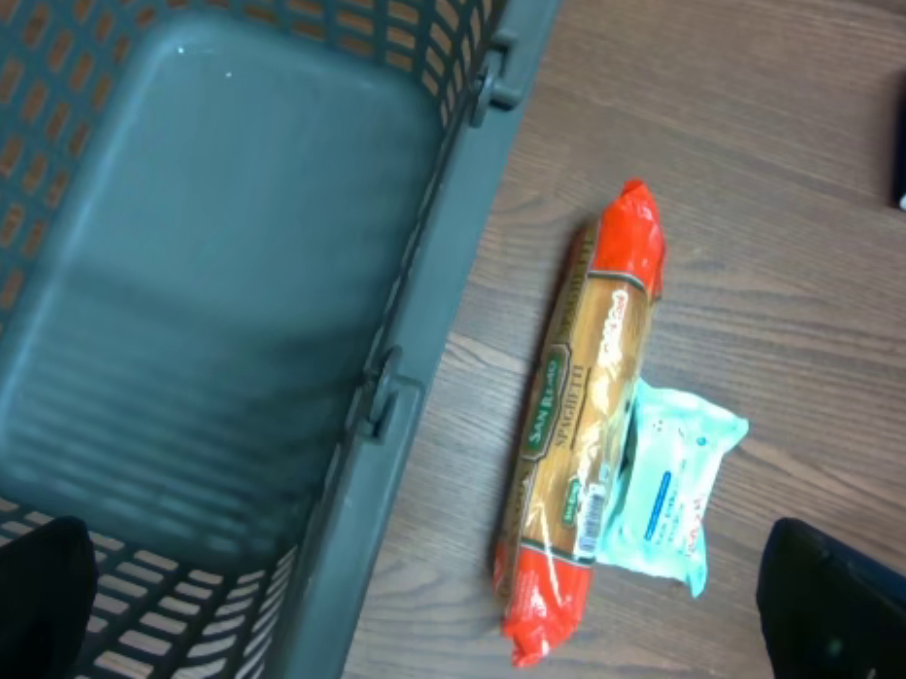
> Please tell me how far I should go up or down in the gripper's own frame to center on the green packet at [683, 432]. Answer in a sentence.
The up/down move of the end effector in its own frame that lines it up with the green packet at [683, 432] is 7 in down.
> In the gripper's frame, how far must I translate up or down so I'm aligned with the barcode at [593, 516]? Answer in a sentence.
The up/down offset of the barcode at [593, 516] from the tool axis, in the gripper's own frame, is 8 in down.
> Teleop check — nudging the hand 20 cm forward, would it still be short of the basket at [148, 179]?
Yes
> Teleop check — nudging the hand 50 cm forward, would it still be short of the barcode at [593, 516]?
No
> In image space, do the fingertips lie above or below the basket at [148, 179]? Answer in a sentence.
In the photo, the fingertips are below the basket at [148, 179].
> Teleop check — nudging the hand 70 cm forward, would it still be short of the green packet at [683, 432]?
No
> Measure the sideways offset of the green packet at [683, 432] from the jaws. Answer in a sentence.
In the left-right direction, the green packet at [683, 432] is displaced from the claw by 7 in right.
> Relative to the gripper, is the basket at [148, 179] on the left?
Yes
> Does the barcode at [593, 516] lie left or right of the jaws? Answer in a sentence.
Measured against the claw, the barcode at [593, 516] lies right.
